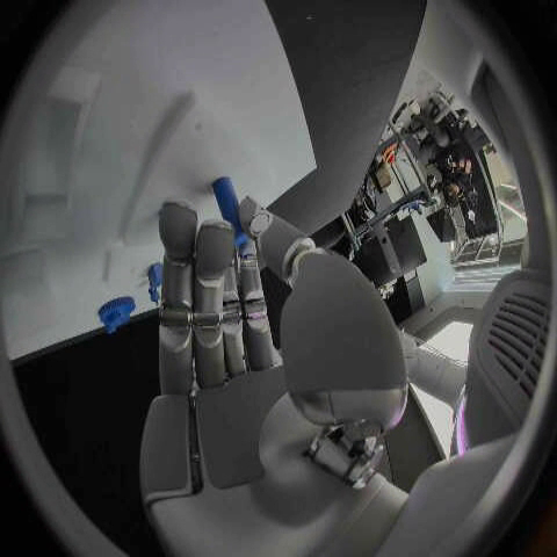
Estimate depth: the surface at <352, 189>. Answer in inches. I'd estimate 13.6in.
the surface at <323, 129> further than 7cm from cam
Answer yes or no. Yes.
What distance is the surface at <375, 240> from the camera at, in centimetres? Close to 101.0cm.
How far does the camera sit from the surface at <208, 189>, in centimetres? About 11.5cm from the camera.
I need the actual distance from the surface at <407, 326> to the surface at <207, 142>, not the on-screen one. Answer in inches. The distance is about 147.1in.
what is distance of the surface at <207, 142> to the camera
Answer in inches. Depth: 3.1in.
